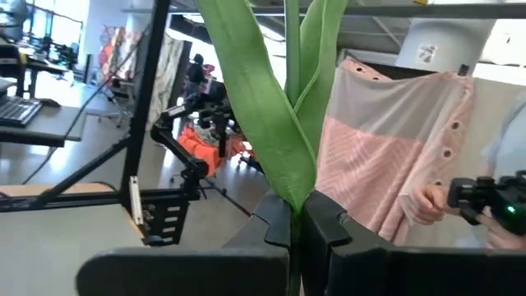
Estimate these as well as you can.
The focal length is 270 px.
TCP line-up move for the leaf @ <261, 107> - 11 mm left, 38 mm up
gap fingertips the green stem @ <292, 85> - 45 mm
